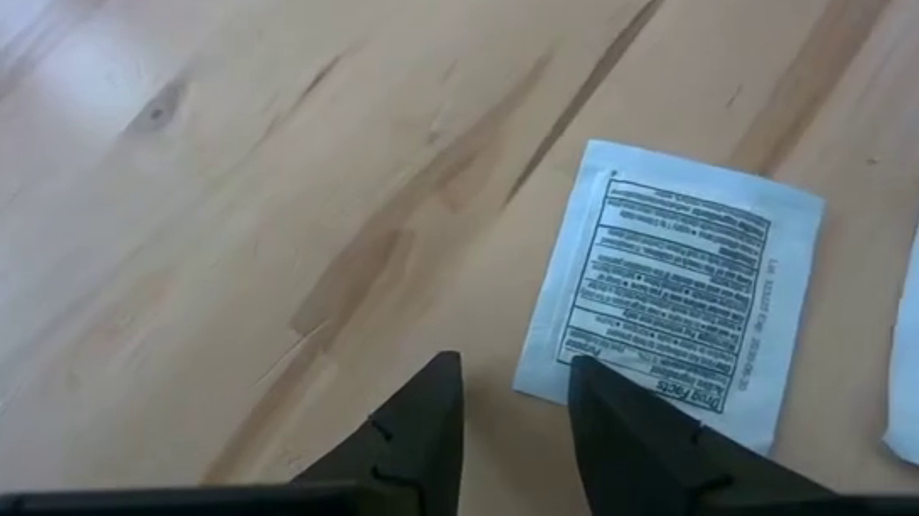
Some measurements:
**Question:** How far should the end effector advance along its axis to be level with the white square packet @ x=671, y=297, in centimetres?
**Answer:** 0.7cm

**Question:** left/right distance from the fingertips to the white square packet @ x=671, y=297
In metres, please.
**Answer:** 0.031m right

